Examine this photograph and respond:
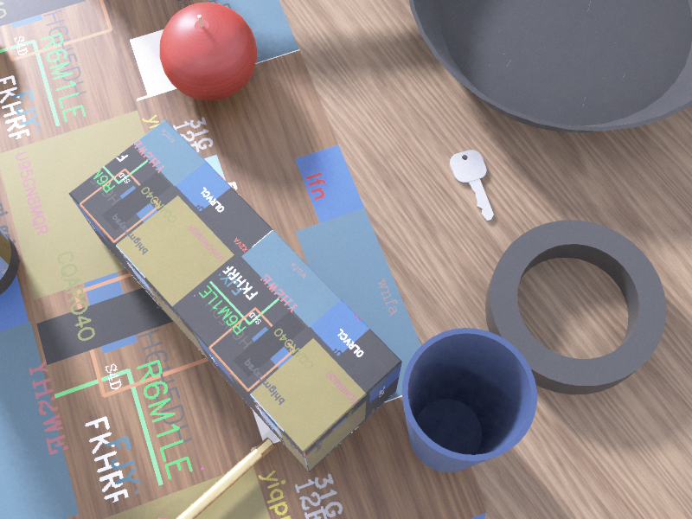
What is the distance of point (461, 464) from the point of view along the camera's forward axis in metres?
0.467

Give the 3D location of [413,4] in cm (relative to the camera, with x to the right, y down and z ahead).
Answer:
(4.7, -17.5, 62.0)

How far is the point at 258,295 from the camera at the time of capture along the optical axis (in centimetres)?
51.1

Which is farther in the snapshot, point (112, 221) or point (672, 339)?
point (672, 339)

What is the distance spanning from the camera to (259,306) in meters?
0.509

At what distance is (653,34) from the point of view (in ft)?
2.160

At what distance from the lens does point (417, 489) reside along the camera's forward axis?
0.546 meters

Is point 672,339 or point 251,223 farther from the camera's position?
point 672,339

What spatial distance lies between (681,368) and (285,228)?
10.71 inches

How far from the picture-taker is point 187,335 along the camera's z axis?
1.862 ft

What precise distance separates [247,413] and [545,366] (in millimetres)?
186

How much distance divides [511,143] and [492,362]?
203mm

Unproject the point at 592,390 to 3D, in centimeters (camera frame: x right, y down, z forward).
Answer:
(15.3, 8.1, 55.8)

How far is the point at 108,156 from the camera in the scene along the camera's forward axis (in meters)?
0.629

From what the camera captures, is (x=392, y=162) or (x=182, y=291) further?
(x=392, y=162)

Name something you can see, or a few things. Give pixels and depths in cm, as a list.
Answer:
- box (240, 293): 51.1 cm

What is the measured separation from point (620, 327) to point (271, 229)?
9.32 inches

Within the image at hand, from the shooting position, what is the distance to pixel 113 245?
20.99 inches
